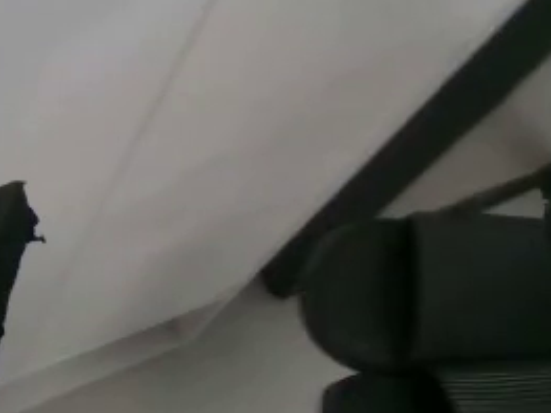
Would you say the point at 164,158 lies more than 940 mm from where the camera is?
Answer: no
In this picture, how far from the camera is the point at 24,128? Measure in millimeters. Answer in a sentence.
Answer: The point at 24,128 lies at roughly 306 mm from the camera.
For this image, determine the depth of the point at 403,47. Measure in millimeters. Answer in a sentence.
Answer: The camera sees the point at 403,47 at a depth of 517 mm.
